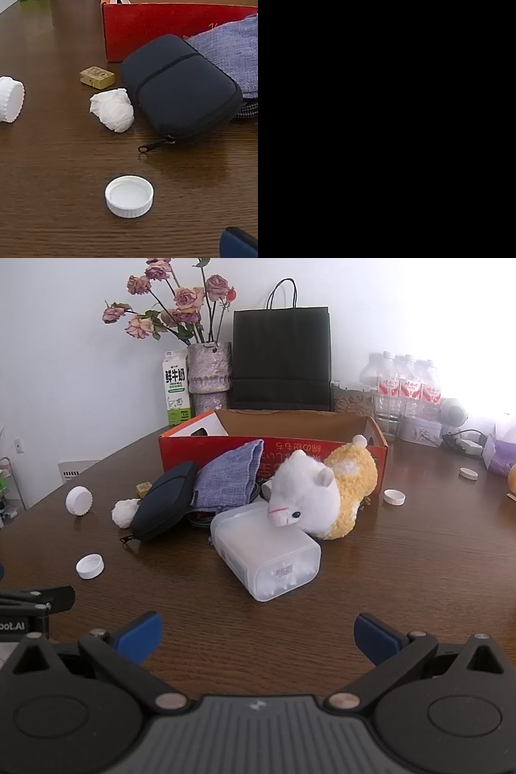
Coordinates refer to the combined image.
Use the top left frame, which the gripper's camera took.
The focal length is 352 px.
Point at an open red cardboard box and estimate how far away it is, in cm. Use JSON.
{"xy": [159, 27], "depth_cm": 37.0}
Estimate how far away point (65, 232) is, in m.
0.212
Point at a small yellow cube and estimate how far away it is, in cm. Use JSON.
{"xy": [96, 76], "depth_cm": 35.3}
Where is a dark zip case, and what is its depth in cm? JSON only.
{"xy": [178, 88], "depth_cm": 27.0}
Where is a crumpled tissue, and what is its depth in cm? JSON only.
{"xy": [112, 110], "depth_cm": 28.4}
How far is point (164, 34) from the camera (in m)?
0.374
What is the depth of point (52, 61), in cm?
42.8
